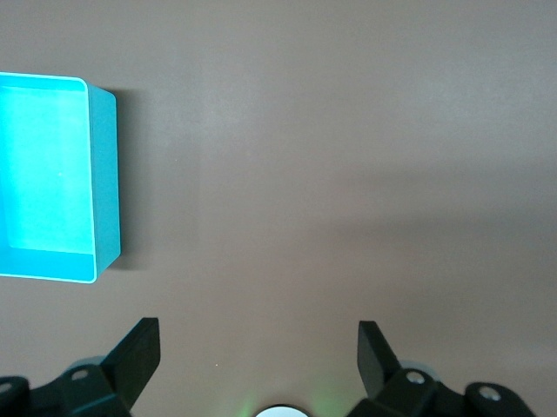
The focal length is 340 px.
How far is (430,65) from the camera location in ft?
1.82

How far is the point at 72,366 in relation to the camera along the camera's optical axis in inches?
27.71

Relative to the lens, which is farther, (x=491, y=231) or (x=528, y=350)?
(x=528, y=350)

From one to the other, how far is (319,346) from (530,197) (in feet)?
1.57

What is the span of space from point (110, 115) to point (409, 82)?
0.51m

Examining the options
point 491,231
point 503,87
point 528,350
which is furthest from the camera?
point 528,350

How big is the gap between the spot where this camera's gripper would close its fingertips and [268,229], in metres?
0.46

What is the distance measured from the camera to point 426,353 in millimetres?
670

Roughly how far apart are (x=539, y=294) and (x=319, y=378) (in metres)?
0.45

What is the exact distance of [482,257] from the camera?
624 mm

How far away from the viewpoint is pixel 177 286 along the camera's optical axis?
0.66 m

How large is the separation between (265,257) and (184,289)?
0.570 ft

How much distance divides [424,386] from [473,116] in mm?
590

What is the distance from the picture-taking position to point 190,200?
2.033ft

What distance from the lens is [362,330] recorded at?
14.1cm

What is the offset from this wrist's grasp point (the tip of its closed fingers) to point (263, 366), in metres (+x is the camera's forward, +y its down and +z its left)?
(0.525, 0.254, 0.026)

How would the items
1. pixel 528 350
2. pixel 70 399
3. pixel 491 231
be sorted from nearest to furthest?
pixel 70 399
pixel 491 231
pixel 528 350

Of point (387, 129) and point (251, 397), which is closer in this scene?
point (387, 129)

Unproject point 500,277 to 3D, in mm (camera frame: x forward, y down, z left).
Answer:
(631, 124, -415)

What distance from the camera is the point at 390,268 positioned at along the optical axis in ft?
2.08

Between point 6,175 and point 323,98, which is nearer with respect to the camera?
point 323,98

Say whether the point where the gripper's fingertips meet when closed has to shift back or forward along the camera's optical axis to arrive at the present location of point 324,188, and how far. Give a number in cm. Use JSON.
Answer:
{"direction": "forward", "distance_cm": 44.2}

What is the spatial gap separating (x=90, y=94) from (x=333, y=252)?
1.565ft

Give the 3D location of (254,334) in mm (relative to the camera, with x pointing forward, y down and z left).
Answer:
(673, 244, 53)

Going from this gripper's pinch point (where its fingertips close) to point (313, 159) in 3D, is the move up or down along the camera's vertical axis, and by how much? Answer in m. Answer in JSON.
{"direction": "up", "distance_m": 0.156}

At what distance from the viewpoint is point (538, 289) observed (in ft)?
2.08

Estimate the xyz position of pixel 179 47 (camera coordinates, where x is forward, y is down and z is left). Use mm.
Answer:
(563, -278, 171)
